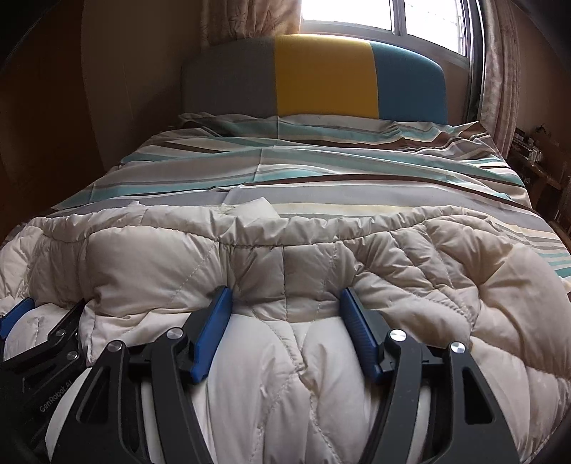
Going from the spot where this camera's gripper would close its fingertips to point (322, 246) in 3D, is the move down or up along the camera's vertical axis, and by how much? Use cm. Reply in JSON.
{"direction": "up", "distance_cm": 3.3}

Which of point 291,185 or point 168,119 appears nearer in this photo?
point 291,185

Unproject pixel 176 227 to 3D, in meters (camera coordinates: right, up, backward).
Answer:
(-0.062, 0.007, -0.114)

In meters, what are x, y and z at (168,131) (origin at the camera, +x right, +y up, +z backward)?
(-0.403, 0.371, -0.617)

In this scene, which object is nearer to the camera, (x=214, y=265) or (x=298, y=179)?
(x=214, y=265)

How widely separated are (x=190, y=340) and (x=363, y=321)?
0.07 m

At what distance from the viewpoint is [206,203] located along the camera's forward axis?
9.98 inches

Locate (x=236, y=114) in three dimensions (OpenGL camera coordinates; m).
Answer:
(-0.180, 0.462, -0.704)

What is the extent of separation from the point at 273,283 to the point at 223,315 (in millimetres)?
31

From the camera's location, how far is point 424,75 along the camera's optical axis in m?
0.59

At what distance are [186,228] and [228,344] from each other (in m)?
0.07

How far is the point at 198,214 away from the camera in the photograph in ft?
0.40

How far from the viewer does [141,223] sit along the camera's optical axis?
0.11 metres

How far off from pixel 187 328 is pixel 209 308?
16 millimetres

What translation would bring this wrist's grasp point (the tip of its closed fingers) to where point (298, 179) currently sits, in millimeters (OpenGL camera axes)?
(16, 115, -153)

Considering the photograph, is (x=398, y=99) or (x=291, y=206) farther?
(x=398, y=99)

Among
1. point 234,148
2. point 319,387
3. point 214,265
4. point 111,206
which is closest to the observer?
point 319,387

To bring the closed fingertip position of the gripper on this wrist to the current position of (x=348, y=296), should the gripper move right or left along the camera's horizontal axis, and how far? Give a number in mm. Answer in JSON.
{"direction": "right", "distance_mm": 30}

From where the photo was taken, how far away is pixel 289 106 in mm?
691

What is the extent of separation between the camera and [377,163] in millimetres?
416

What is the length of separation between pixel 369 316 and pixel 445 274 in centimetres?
5.7

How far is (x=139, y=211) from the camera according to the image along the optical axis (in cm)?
11.0

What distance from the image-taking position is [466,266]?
98mm

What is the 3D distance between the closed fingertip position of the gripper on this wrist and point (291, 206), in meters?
0.13

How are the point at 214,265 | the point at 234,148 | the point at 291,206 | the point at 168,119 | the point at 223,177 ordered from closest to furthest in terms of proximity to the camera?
1. the point at 214,265
2. the point at 291,206
3. the point at 223,177
4. the point at 234,148
5. the point at 168,119

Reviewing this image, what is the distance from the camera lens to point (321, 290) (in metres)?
0.12

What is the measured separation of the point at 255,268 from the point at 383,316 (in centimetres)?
7.1
